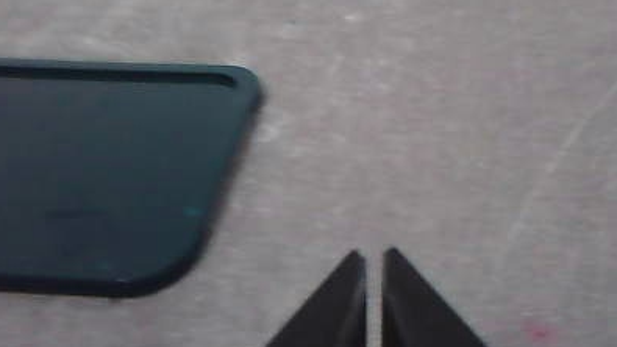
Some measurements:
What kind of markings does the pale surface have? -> Faint streaks and mottled blotches
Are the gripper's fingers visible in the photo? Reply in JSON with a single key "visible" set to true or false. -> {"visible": true}
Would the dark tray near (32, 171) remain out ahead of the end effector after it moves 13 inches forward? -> No
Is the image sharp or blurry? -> Blurry and low-resolution
